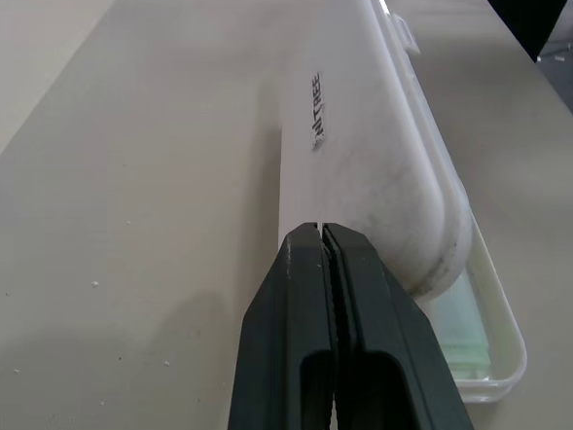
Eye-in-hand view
Q: From the camera, how far is the raised lid at 371,162? Roughly is fine.
A: The image puts the raised lid at 371,162 at a depth of 10 centimeters.
Q: Please report the distance between the lens and point 454,196. Roughly is fine.
A: The distance from the camera to point 454,196 is 8 centimeters.
Q: What's the distance between the raised lid at 371,162 and point 547,9? Roughly is fine.
A: The distance from the raised lid at 371,162 to point 547,9 is 103 centimeters.
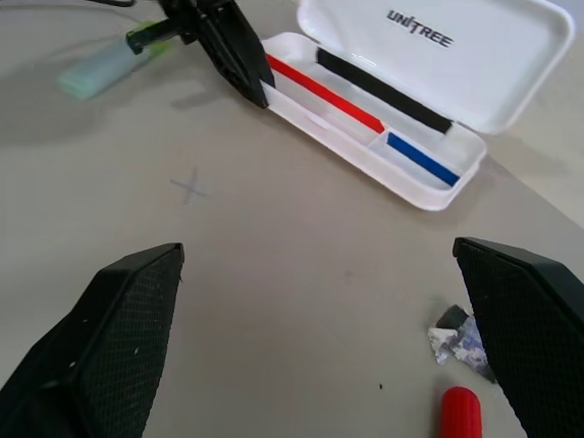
Q: From the camera, how far is the faint pencilled cross at 191,186? Roughly is fine.
A: The image puts the faint pencilled cross at 191,186 at a depth of 24 centimeters.
Q: Please report the distance between the lens and point 236,176. Roughly is fine.
A: The distance from the camera to point 236,176 is 25 centimeters.
Q: What's the distance between the faint pencilled cross at 191,186 and point 236,176? Roughly is fine.
A: The distance from the faint pencilled cross at 191,186 to point 236,176 is 3 centimeters.
